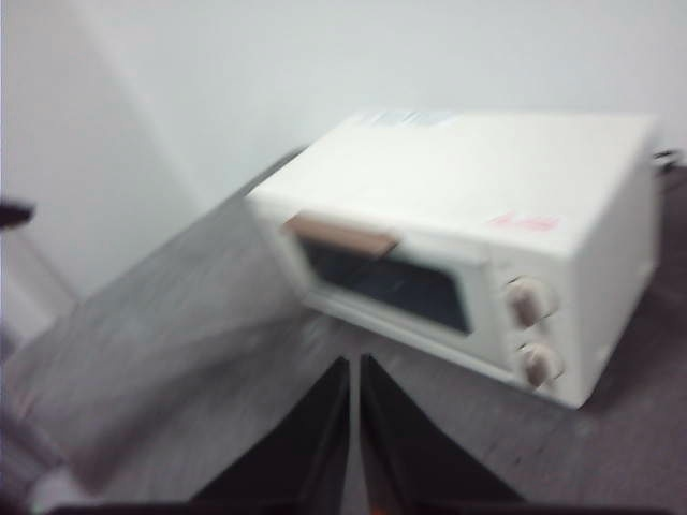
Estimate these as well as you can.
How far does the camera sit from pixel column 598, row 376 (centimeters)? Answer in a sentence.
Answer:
In camera coordinates, pixel column 598, row 376 has a depth of 42.8 cm.
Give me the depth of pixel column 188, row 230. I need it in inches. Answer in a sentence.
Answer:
Pixel column 188, row 230 sits 38.3 in from the camera.
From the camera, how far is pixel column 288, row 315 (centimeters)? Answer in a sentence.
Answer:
Pixel column 288, row 315 has a depth from the camera of 67.0 cm.
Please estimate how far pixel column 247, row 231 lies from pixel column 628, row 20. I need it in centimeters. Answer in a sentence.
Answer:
A straight line from pixel column 247, row 231 to pixel column 628, row 20 would be 65.8 cm long.
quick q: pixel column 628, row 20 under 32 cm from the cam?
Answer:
No
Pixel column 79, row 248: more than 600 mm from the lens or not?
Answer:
Yes
